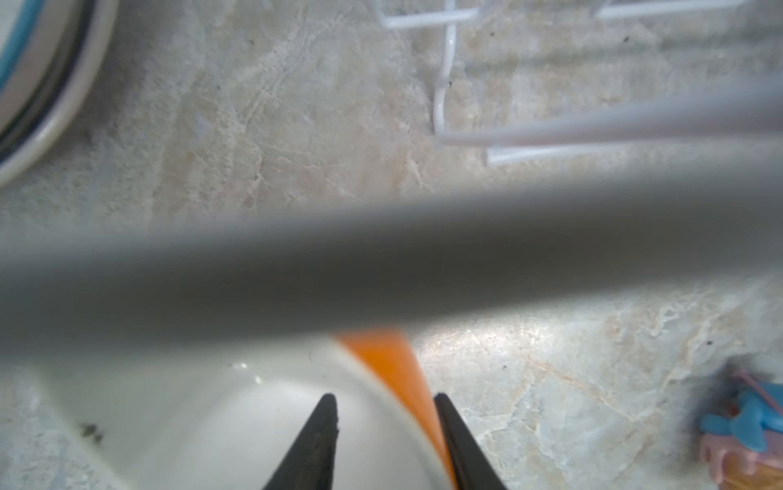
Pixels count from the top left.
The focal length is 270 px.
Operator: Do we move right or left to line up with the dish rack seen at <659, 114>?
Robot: right
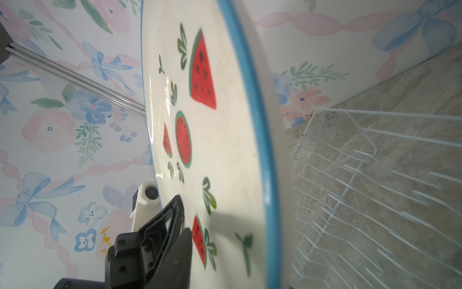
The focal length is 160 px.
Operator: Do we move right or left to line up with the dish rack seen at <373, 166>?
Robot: right
